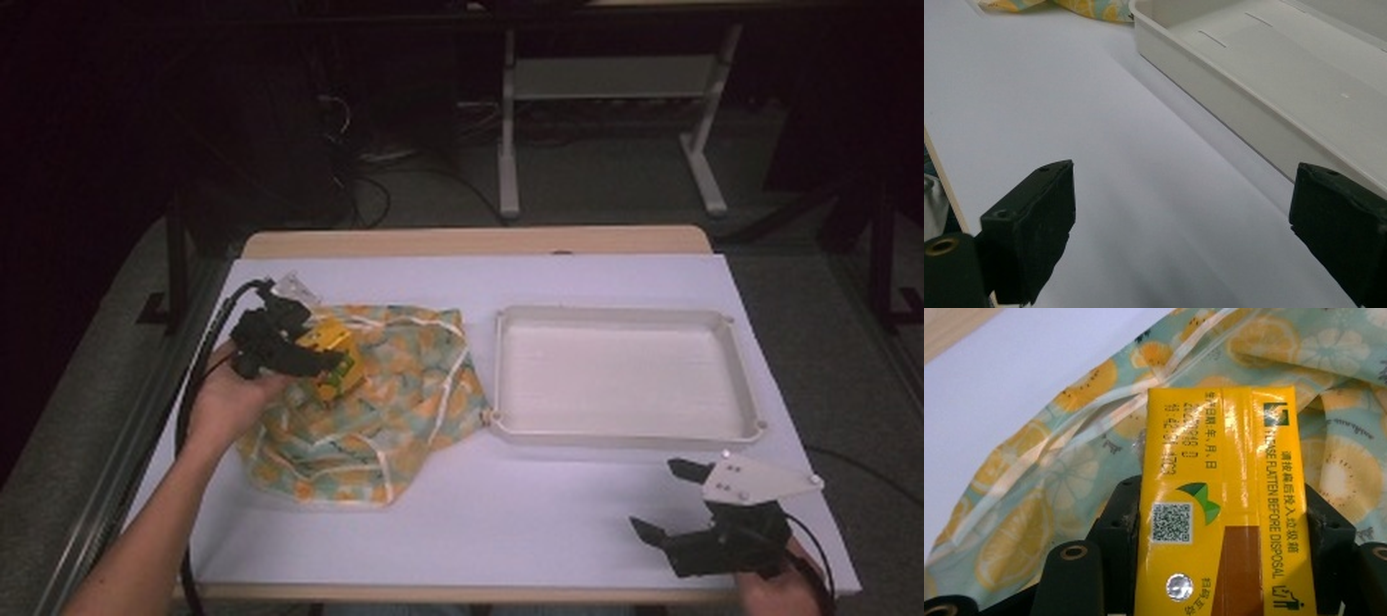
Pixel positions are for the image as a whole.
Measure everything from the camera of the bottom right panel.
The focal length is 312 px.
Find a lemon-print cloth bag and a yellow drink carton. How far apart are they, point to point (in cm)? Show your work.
Lemon-print cloth bag: pixel (1381, 451), depth ≈ 15.2 cm
Yellow drink carton: pixel (1225, 516), depth ≈ 7.9 cm
Gap in the image plane ≈ 9.1 cm
Depth gap = 15.2 - 7.9 = 7.3 cm
Straight-line distance = √(gap in the image plane² + depth gap²) = √(9.1² + 7.3²) = 11.7 cm
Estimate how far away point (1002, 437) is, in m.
0.219
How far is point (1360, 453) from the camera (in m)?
0.152
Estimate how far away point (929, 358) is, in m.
0.270
